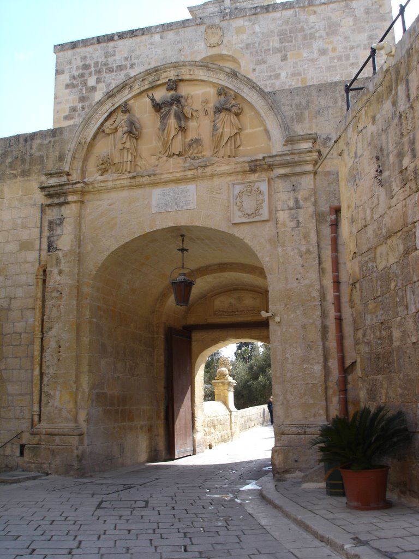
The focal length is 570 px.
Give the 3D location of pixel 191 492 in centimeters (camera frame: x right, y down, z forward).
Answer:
(-22, 259, 696)

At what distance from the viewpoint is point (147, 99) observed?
9.05 m

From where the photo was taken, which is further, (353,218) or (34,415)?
(34,415)

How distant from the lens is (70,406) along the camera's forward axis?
8227mm

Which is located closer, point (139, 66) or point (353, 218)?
point (353, 218)

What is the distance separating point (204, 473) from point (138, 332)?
2808 mm

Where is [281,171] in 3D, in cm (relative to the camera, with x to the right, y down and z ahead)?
(102, -151, 805)

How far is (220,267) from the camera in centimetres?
1101

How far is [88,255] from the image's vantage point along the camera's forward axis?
8.74 meters

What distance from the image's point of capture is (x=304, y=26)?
49.1ft

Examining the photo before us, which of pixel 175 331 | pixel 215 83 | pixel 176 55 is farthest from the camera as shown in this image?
pixel 176 55

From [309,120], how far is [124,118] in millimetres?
2915

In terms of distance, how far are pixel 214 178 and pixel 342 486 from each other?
15.2 ft

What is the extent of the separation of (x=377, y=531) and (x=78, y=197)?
21.8ft

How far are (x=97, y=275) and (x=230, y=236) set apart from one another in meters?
2.13

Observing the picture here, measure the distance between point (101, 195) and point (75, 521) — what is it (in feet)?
16.8

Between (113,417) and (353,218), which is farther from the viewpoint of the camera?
(113,417)

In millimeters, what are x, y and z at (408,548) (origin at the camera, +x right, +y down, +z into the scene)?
(1189, 1610, 3422)

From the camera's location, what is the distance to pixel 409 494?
15.8ft

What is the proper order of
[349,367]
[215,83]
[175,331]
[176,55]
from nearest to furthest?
[349,367], [215,83], [175,331], [176,55]

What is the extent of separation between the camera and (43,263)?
900cm

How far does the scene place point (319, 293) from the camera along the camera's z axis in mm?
7570

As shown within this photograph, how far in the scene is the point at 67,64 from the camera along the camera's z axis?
54.4 feet
